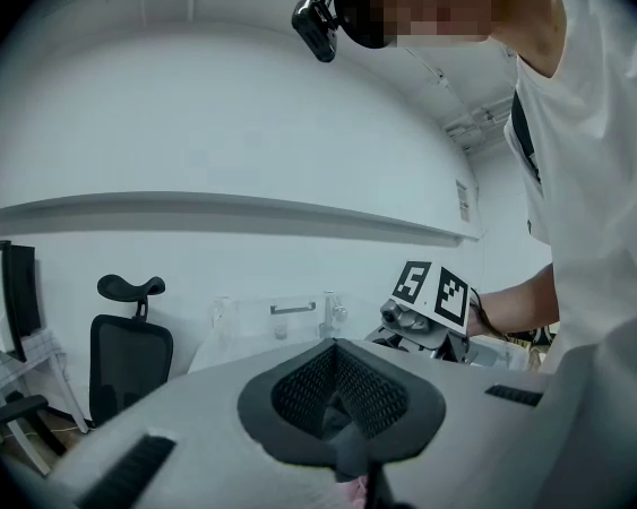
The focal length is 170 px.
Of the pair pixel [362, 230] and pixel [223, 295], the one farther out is pixel [362, 230].
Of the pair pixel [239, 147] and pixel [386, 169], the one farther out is pixel [386, 169].
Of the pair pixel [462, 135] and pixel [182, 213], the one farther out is pixel [462, 135].
